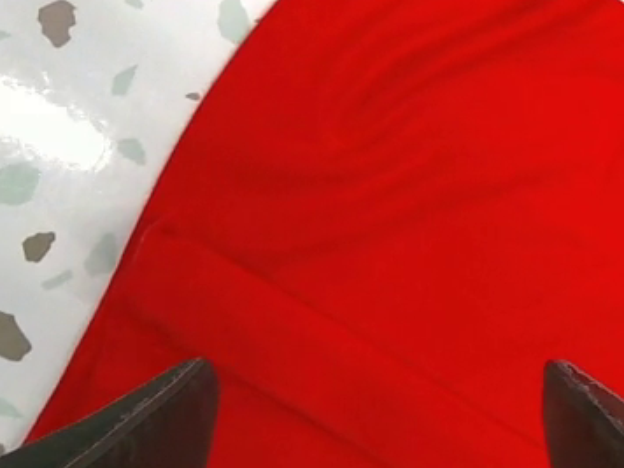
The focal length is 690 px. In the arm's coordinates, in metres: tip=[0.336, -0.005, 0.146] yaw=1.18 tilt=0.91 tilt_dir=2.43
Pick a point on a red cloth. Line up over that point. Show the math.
Red cloth: at (509, 219)
Going straight down, the gripper lands at: (260, 322)
Offset right in the image ~ 0.116 m
Offset up in the image ~ 0.044 m
Image right, in the arm's axes = (cos(yaw), sin(yaw)) = (cos(1.18), sin(1.18)) = (0.381, 0.925)
Image up, in the arm's axes = (-sin(yaw), cos(yaw)) = (-0.925, 0.381)
Move = offset right * image right + offset up * image up = 0.116 * (0.381, 0.925) + 0.044 * (-0.925, 0.381) = (0.003, 0.124) m
New position = tip + move = (0.336, -0.005) + (0.003, 0.124) = (0.339, 0.119) m
Length of the move = sqrt(0.003**2 + 0.124**2) = 0.124 m
Lined up already (within 0.02 m)? 0.124 >= 0.02, so no
